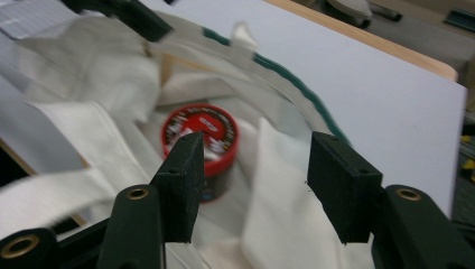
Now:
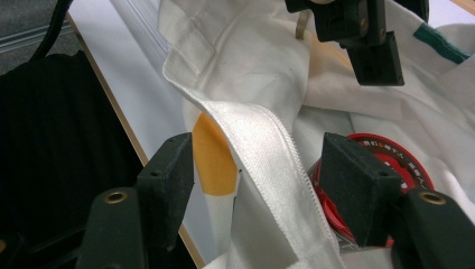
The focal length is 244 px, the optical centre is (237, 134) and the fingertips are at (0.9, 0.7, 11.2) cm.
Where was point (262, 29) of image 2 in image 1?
[119, 55]
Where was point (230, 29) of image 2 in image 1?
[89, 60]
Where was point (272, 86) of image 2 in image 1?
[126, 92]
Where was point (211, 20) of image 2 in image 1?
[65, 56]
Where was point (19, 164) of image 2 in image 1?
out of view
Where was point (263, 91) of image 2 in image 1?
[121, 96]
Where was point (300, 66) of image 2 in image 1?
[150, 74]
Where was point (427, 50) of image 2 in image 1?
[212, 42]
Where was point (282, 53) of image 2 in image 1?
[135, 68]
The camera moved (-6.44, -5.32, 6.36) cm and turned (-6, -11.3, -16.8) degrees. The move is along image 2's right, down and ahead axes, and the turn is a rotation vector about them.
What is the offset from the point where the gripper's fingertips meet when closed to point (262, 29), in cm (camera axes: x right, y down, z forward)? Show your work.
In image 1: (119, 55)
Lens distortion: small
With the camera's turn undone = (119, 55) rotated by (6, 11.3, 16.8) degrees = (200, 8)
Disparity in x = 200 - 262 = -62 px
Pixels from centre = 200 - 237 = -37 px
Depth = (focal length * move right - pixels from centre * move ahead) / disparity = (244 * (-6.44) - (-37) * 6.36) / (-62) = (-1571.36 - (-235.32)) / (-62) = -1336.04 / (-62) = 21.5 cm
Right of the camera = (x - centre x) * depth / focal length = (262 - 237) * 21.5 / 244 = 2.2 cm
Down from the camera = (y - centre y) * depth / focal length = (29 - 134) * 21.5 / 244 = -9.3 cm
Offset = (right, down, depth) - fingertips = (2.2, -9.3, 21.5) - (0.9, 0.7, 11.2) = (1.3, -10.0, 10.3) cm
Between the fingers? no
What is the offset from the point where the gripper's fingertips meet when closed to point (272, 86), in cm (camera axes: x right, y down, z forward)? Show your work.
In image 1: (126, 92)
Lens distortion: small
With the camera's turn undone = (126, 92) rotated by (6, 11.3, 16.8) degrees = (197, 46)
Disparity in x = 197 - 272 = -75 px
Pixels from centre = 197 - 237 = -40 px
Depth = (focal length * move right - pixels from centre * move ahead) / disparity = (244 * (-6.44) - (-40) * 6.36) / (-75) = (-1571.36 - (-254.4)) / (-75) = -1316.96 / (-75) = 17.6 cm
Right of the camera = (x - centre x) * depth / focal length = (272 - 237) * 17.6 / 244 = 2.5 cm
Down from the camera = (y - centre y) * depth / focal length = (86 - 134) * 17.6 / 244 = -3.5 cm
Offset = (right, down, depth) - fingertips = (2.5, -3.5, 17.6) - (0.9, 0.7, 11.2) = (1.6, -4.2, 6.4) cm
Between the fingers? no
